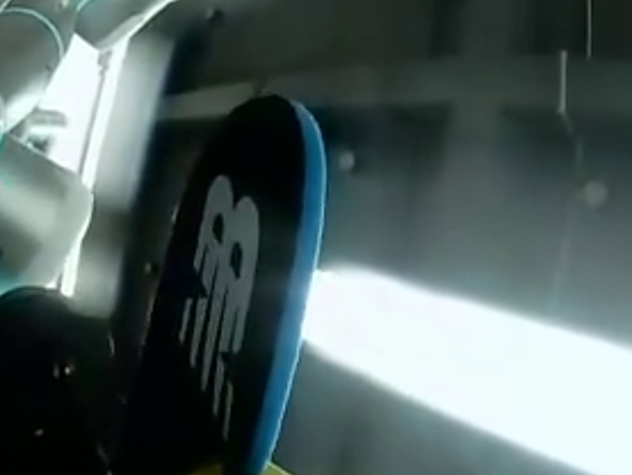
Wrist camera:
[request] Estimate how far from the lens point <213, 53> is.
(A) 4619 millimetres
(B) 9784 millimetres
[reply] A
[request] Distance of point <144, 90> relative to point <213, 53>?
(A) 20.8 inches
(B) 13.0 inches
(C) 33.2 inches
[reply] C
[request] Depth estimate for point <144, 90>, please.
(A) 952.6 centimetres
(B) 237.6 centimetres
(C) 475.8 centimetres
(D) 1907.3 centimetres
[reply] C
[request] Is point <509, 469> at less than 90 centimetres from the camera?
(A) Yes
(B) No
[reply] B
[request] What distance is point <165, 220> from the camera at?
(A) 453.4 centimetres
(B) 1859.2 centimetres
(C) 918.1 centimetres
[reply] A
